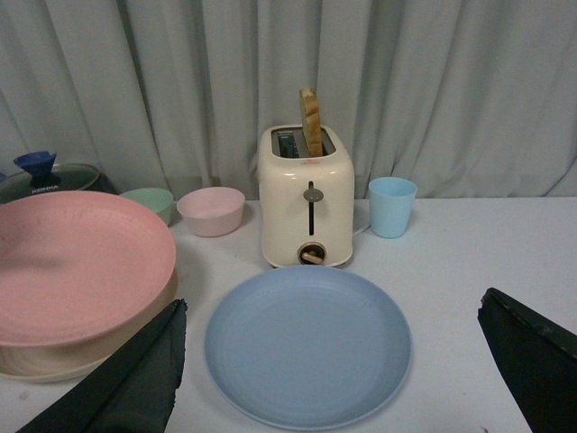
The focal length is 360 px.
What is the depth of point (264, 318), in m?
0.441
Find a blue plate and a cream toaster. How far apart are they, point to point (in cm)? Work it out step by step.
Blue plate: at (307, 343), depth ≈ 41.0 cm
Cream toaster: at (305, 191), depth ≈ 44.7 cm
Offset across the image ≈ 17.6 cm
Depth offset = 44.7 − 41.0 = 3.7 cm
Total distance = √(offset across the image² + depth offset²) = √(17.6² + 3.7²) = 18.0 cm
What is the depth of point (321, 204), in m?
0.467
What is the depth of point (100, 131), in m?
0.635
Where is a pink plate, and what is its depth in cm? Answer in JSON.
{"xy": [88, 256], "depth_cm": 45.1}
